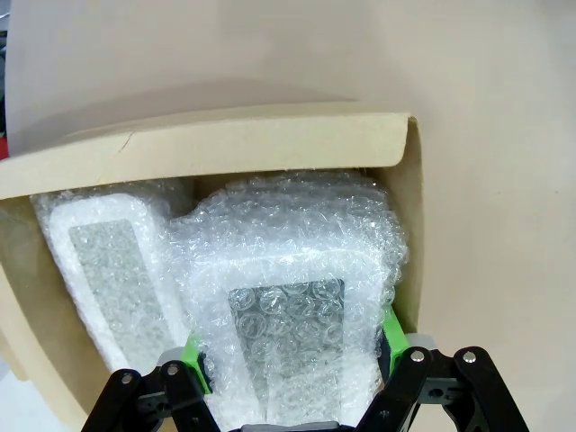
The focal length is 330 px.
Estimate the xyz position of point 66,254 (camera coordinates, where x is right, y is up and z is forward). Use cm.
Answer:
(-11.7, -1.7, 14.2)

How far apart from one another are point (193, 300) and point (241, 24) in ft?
0.452

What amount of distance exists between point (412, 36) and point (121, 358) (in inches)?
9.82

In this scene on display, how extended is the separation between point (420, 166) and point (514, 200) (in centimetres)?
14.1

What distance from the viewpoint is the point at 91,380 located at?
0.172 m

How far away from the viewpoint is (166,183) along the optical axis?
151mm

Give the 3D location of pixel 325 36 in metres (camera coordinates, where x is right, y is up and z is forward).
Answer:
(0.018, 0.096, 0.151)

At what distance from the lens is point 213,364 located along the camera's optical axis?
0.116 meters

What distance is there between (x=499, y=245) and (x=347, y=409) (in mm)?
150

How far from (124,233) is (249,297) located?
74 mm

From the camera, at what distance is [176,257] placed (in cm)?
10.3

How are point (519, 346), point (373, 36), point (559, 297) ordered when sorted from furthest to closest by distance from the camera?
point (519, 346), point (559, 297), point (373, 36)

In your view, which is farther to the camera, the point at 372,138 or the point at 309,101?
the point at 309,101

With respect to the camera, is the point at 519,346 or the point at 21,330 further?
the point at 519,346

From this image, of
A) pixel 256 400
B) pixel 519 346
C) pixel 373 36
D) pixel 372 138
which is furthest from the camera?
pixel 519 346

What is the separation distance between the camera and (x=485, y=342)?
9.07 inches

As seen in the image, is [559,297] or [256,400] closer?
[256,400]

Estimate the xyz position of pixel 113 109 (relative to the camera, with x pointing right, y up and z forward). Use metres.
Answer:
(-0.106, 0.067, 0.169)

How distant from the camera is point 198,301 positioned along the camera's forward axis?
0.341 feet

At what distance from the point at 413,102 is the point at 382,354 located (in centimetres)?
12.9

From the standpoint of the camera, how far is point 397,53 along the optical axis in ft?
0.499

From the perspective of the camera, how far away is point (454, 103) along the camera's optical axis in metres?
0.160

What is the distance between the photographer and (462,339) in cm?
22.9
